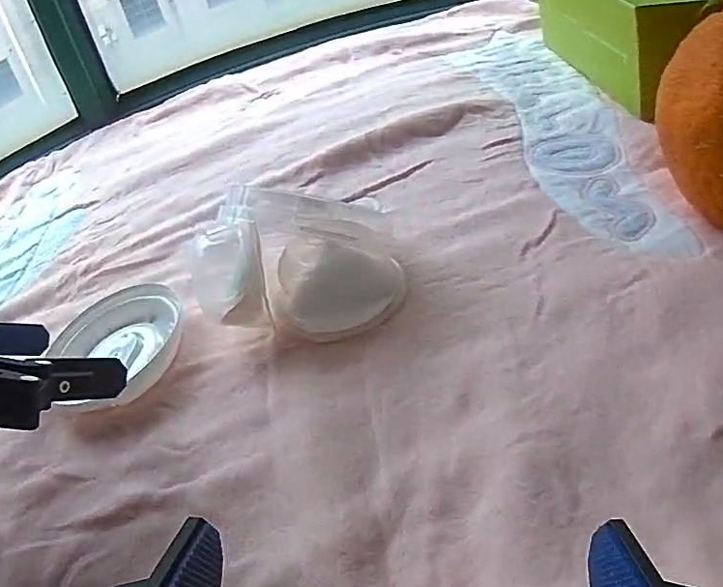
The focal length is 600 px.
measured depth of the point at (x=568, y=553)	17.6 cm.
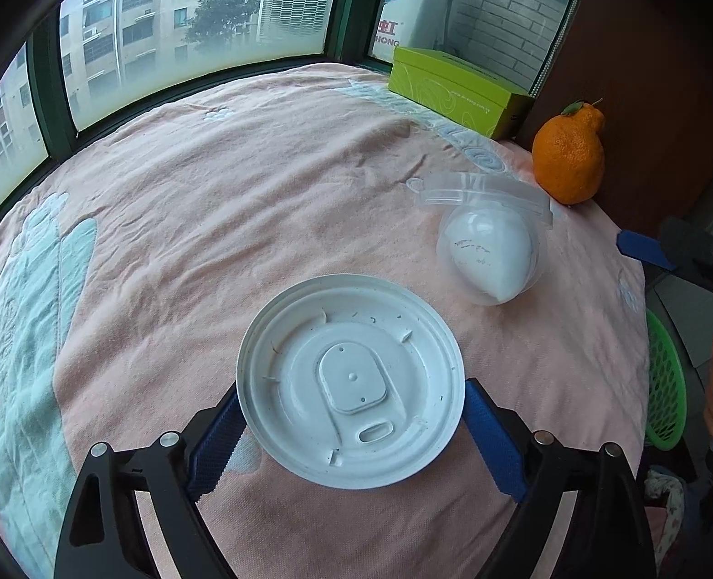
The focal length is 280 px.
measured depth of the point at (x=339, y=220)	18.3 cm.
